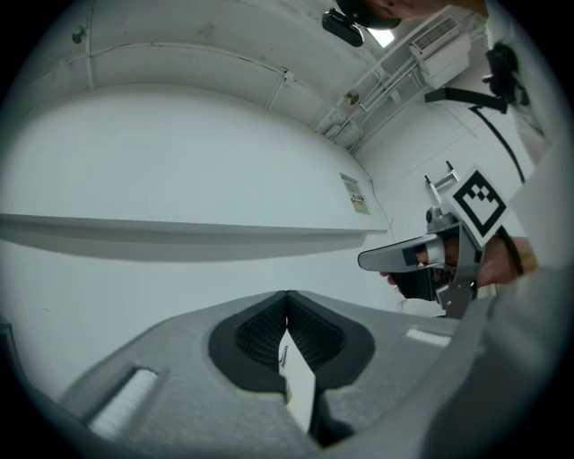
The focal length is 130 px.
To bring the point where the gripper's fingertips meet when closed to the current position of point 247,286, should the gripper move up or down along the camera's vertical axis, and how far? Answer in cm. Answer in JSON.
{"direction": "down", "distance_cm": 26.3}

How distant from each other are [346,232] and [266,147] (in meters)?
1.035

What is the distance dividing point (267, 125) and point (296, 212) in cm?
100.2

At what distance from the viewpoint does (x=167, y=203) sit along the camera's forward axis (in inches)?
18.91

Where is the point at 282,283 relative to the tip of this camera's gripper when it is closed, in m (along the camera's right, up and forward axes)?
(-0.035, -0.287, 0.686)

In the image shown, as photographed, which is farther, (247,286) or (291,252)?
(291,252)

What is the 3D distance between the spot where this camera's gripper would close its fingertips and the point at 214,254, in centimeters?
68.9

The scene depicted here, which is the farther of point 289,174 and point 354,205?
point 354,205

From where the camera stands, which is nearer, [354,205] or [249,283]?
[249,283]

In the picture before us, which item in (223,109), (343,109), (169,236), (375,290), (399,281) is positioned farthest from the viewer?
(343,109)

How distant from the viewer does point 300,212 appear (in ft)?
2.890

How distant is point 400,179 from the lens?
1668 mm

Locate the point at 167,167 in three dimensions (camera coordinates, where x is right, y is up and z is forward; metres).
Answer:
(-0.616, 0.315, 0.525)

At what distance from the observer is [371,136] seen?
200.4cm

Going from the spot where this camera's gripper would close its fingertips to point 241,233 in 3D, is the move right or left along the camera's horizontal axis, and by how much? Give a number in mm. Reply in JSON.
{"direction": "left", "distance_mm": 273}

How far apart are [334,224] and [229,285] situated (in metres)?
0.839

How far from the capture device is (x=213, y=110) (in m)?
0.846

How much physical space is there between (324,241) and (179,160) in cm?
115.8

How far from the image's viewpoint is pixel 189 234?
2.073 feet

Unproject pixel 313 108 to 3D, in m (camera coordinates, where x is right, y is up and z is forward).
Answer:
(0.355, 1.635, 1.478)

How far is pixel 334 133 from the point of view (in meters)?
1.908

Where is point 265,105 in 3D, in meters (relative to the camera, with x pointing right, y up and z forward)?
(-0.274, 1.509, 1.308)

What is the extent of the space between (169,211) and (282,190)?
0.652m

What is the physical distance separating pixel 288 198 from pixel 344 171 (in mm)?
1207

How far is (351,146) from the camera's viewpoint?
7.354 ft

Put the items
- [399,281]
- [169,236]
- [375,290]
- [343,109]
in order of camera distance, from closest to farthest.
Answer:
1. [399,281]
2. [169,236]
3. [375,290]
4. [343,109]

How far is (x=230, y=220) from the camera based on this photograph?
61.7cm
